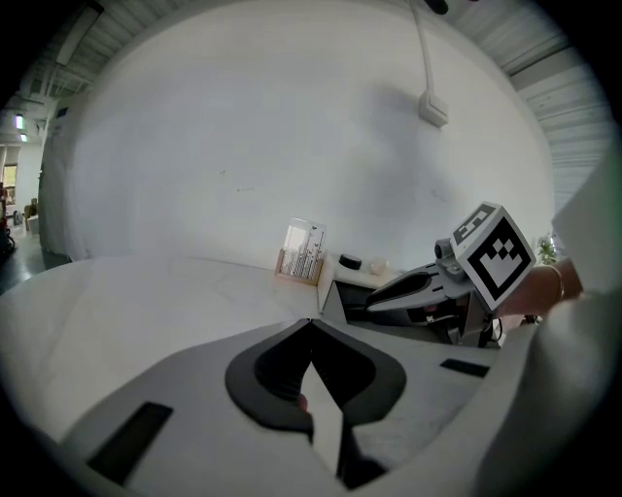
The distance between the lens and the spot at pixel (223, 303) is 8.0 inches.
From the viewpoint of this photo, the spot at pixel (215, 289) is 9.0 inches away.
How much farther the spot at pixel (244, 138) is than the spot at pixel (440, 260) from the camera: 6.2 inches.
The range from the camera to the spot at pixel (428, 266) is 6.8 inches.
